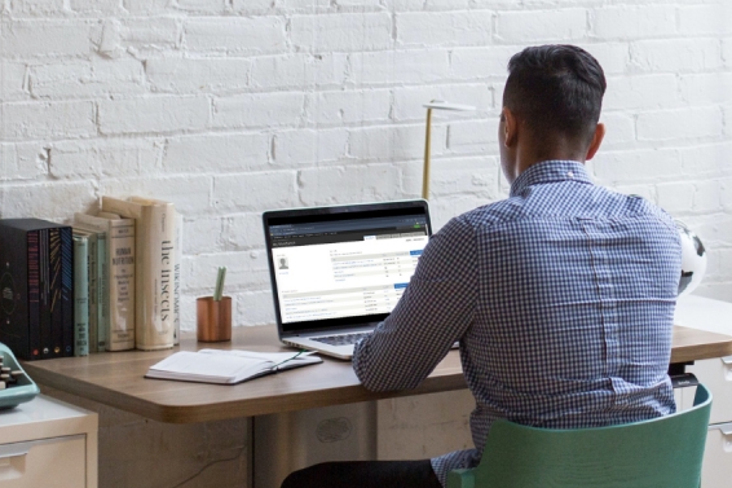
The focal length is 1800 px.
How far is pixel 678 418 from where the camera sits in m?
2.79

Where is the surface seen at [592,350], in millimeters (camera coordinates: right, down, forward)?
(354, 165, 2815)

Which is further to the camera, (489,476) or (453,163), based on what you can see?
(453,163)

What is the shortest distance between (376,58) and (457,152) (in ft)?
1.15

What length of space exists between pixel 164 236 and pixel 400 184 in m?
0.89

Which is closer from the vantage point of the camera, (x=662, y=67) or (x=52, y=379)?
(x=52, y=379)

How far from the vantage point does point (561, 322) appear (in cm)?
280

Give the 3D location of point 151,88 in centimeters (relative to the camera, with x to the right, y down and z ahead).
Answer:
(-45, -33, 380)

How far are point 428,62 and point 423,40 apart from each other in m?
0.06

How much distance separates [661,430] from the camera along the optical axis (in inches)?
109

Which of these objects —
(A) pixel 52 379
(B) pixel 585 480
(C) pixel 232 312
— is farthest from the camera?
(C) pixel 232 312

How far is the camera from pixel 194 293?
3.98 m

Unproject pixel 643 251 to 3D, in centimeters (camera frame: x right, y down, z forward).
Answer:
(45, 1, 295)

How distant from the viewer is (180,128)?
3.88 m

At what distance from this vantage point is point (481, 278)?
9.28 feet

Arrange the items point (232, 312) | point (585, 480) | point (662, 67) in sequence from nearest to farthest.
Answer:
1. point (585, 480)
2. point (232, 312)
3. point (662, 67)

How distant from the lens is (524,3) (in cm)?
446

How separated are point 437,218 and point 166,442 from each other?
2.93 ft

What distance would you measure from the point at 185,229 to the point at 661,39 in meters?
1.51

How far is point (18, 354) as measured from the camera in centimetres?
346

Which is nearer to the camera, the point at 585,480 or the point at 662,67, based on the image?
the point at 585,480

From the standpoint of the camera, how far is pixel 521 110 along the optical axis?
3.08 m

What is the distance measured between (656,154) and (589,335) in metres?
2.07
